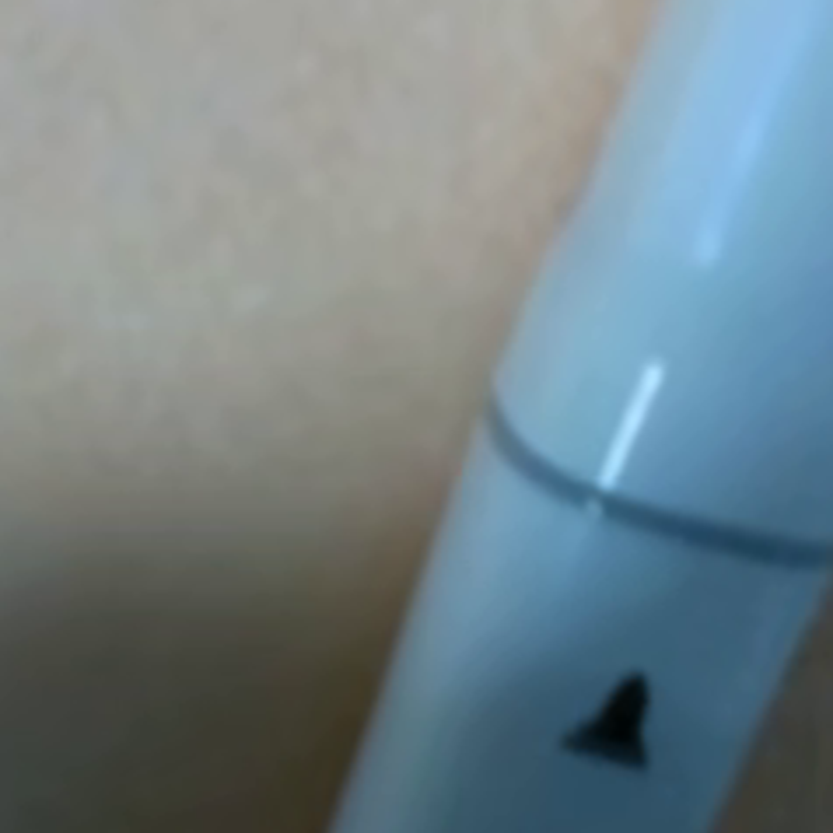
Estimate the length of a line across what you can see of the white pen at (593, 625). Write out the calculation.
Actual size ≈ 1.5 cm
Opposite edges: (433, 559), (769, 699)
Size in pixels = sqrt((769 - 433)^2 + (699 - 559)^2) = 364 px
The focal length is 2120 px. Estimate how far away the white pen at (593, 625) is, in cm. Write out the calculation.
Distance from the camera = focal length * actual size / size in pixels = 2120 * 1.5 / 364 = 8.7 cm
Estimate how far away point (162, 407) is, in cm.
9.6
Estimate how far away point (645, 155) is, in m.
0.088
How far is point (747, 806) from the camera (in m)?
0.106
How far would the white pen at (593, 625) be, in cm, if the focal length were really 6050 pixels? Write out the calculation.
Distance from the camera = focal length * actual size / size in pixels = 6050 * 1.5 / 364 = 24.9 cm
